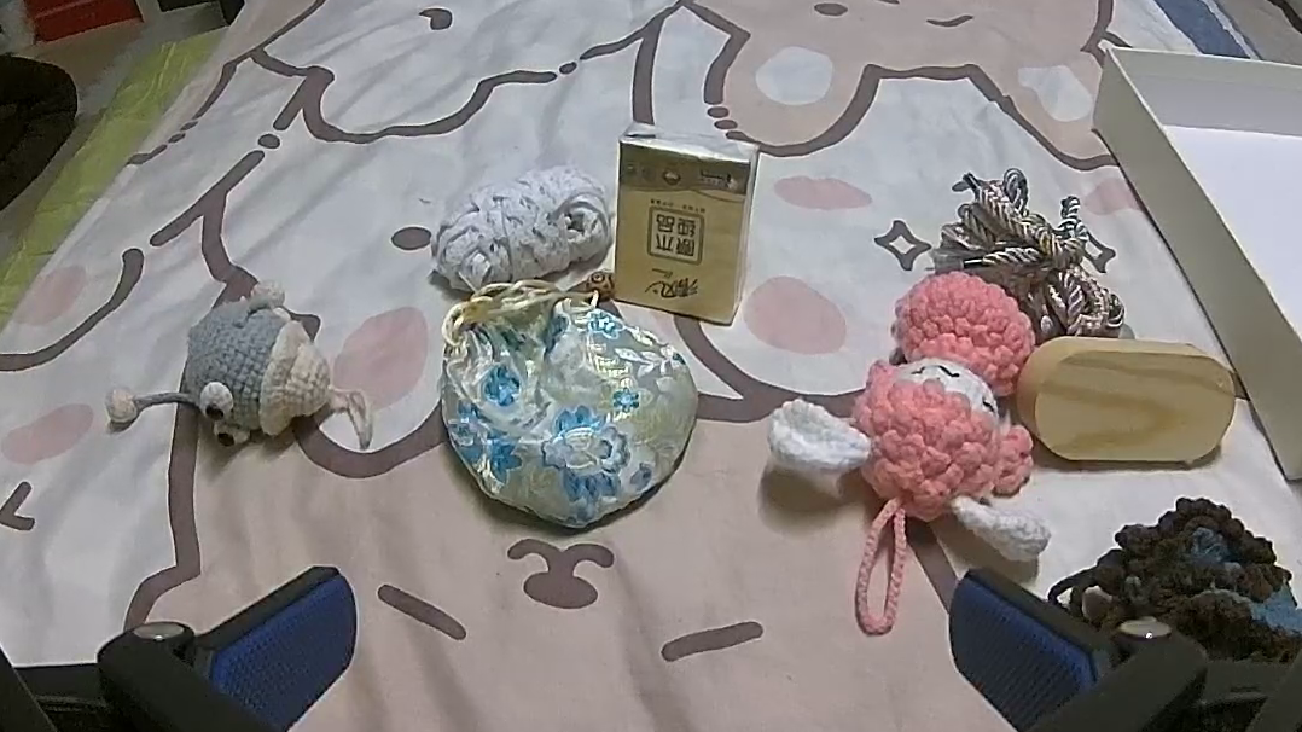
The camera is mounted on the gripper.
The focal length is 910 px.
A gripper closing on the floral pouch needs an opening of about 98 mm.
The z-distance from the camera to the wooden block at pixel (1140, 402) is 307 mm.
The width across the small carton at pixel (685, 190) works out to 53 mm.
Between the small carton at pixel (685, 190) and the pink crochet doll, the object deeper in the scene is the small carton.
